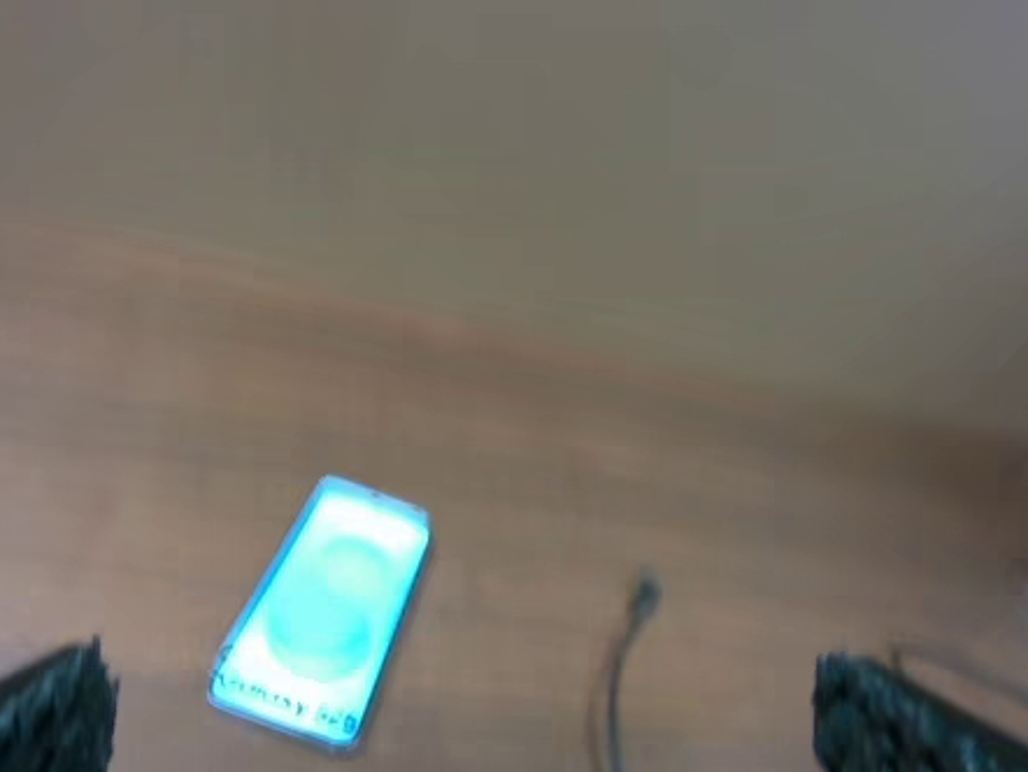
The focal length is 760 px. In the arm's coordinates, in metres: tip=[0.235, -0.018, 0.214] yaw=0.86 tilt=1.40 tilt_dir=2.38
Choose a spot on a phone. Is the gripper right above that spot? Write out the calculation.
Phone: pixel (324, 610)
Where the gripper would land: below the image
Error right in the image ≈ -0.011 m
Error up in the image ≈ 0.182 m
Image right, in the arm's axes = (cos(yaw), sin(yaw)) = (cos(0.86), sin(0.86)) = (0.652, 0.758)
Image up, in the arm's axes = (-sin(yaw), cos(yaw)) = (-0.758, 0.652)
Move = error right · image right + error up · image up = -0.011 · (0.652, 0.758) + 0.182 · (-0.758, 0.652) = (-0.145, 0.110) m
Goal = tip + move = (0.235, -0.018) + (-0.145, 0.110) = (0.090, 0.092) m
Length of the move = √((-0.145)² + 0.110²) = 0.182 m
Lined up (within 0.02 m)? 0.182 ≥ 0.02, so no
